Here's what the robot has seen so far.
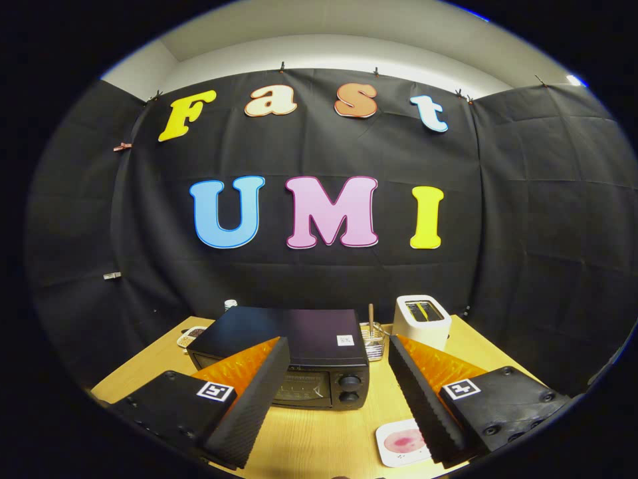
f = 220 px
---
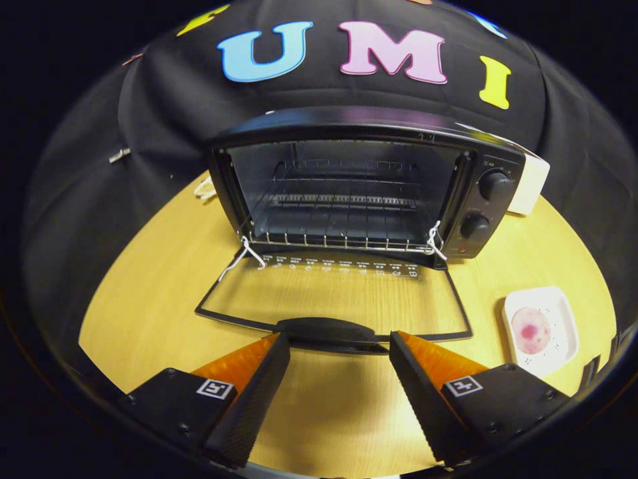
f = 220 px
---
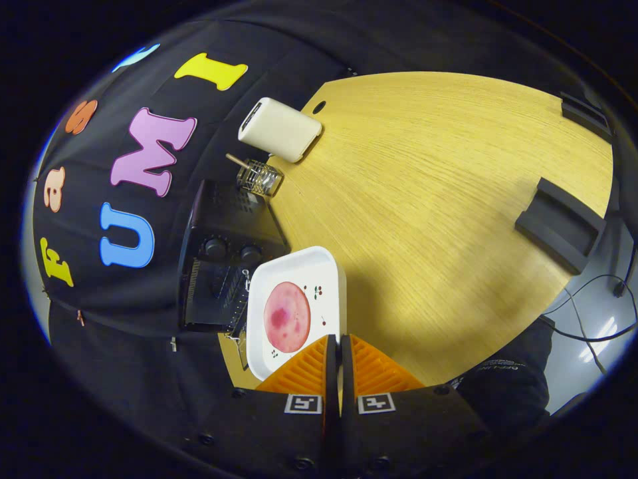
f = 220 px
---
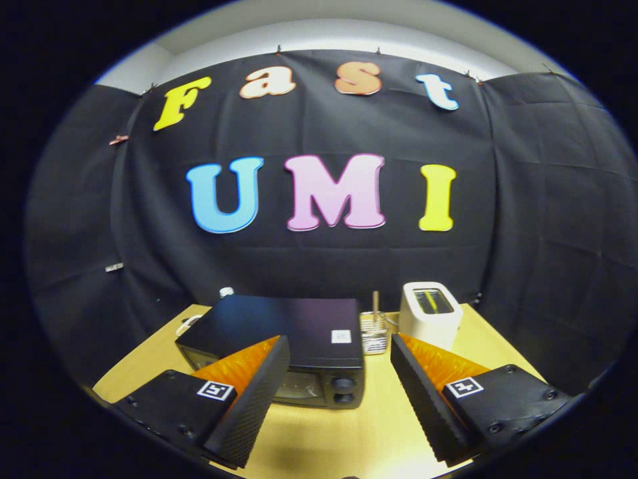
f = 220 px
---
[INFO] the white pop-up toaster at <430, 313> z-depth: 42.4 centimetres
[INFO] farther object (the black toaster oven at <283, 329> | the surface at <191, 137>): the surface at <191, 137>
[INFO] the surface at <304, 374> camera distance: 26.0 centimetres
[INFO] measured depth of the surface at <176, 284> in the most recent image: 89.3 centimetres
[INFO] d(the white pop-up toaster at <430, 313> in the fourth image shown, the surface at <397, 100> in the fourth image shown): 100.1 centimetres
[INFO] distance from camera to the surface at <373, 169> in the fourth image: 81.4 centimetres
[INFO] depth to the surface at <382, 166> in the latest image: 81.1 centimetres
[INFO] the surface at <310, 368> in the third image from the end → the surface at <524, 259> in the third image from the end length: 38.1 centimetres
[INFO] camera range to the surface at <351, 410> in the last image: 29.0 centimetres
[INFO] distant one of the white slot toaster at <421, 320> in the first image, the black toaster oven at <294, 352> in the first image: the white slot toaster
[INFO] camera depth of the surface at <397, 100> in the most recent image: 76.0 centimetres
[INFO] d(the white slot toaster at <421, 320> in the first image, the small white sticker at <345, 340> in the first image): 23.8 centimetres
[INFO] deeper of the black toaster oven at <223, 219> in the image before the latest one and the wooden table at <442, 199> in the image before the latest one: the black toaster oven
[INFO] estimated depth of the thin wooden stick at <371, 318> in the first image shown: 63.1 centimetres
